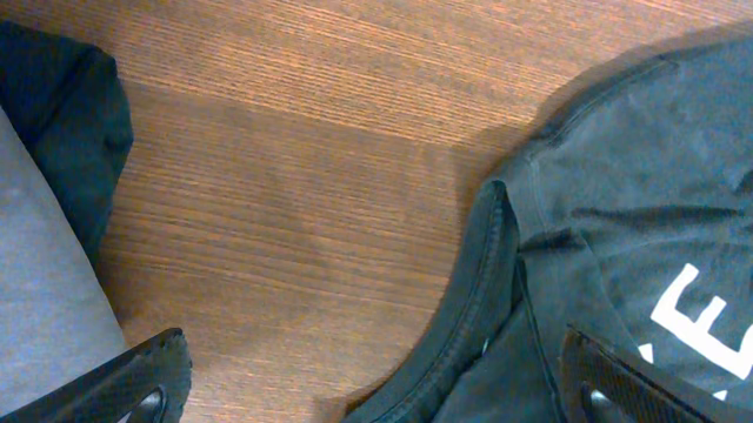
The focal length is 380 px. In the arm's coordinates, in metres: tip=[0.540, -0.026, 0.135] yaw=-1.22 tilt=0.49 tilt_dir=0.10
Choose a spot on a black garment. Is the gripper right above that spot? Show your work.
Black garment: at (64, 101)
Where the gripper would land: (345, 272)
Gap right in the image ~ -0.128 m
Gap up in the image ~ 0.083 m
Image right, in the arm's axes = (cos(yaw), sin(yaw)) = (cos(-1.22), sin(-1.22)) = (0.344, -0.939)
Image up, in the arm's axes = (-sin(yaw), cos(yaw)) = (0.939, 0.344)
Move = gap right * image right + gap up * image up = -0.128 * (0.344, -0.939) + 0.083 * (0.939, 0.344) = (0.034, 0.149) m
New position = tip + move = (0.540, -0.026) + (0.034, 0.149) = (0.574, 0.123) m
Distance to move = sqrt(0.034**2 + 0.149**2) = 0.153 m
Lined up (within 0.02 m)? 0.153 >= 0.02, so no
